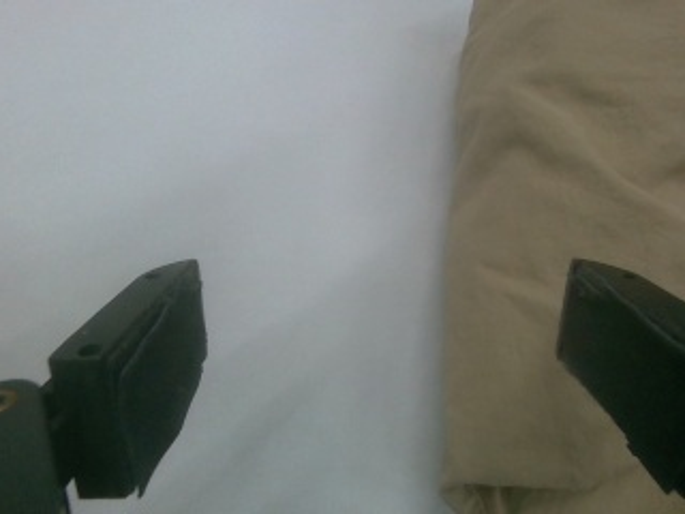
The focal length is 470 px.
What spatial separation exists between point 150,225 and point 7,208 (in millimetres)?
56

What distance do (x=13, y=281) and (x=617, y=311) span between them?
188 millimetres

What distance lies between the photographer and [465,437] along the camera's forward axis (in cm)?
15.3

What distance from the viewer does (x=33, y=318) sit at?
0.525 feet

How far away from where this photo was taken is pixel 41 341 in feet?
0.51

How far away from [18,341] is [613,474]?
20.1 cm

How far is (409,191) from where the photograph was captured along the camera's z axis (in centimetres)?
22.2

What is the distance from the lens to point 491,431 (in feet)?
0.51

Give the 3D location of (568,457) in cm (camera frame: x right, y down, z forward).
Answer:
(7.3, 6.5, 15.1)

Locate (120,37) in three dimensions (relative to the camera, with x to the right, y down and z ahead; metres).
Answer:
(-0.122, -0.121, 0.252)

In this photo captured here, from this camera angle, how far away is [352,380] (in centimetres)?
16.7

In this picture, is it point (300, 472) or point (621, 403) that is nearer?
point (621, 403)

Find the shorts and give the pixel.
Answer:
(630, 161)

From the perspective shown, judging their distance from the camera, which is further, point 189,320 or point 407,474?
point 407,474

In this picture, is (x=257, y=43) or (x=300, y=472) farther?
(x=257, y=43)

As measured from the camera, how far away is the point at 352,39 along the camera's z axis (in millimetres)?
286

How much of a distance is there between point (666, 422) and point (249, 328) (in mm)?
131

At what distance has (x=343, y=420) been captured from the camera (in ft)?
0.52
